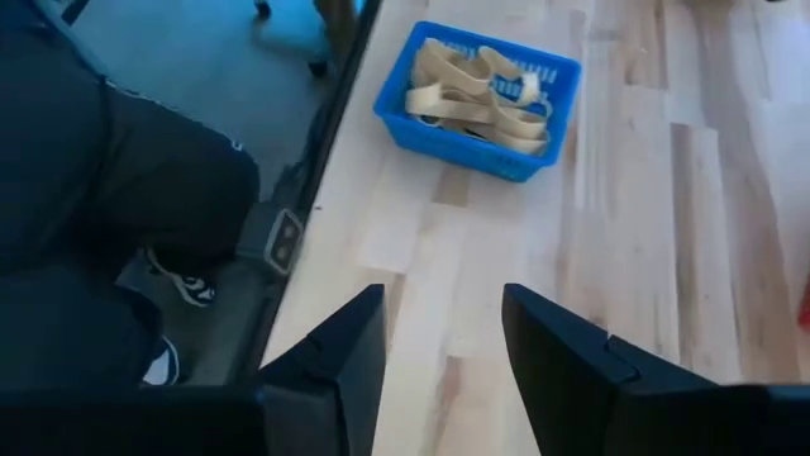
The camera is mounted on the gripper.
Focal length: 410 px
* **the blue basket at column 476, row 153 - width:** 6.1 in
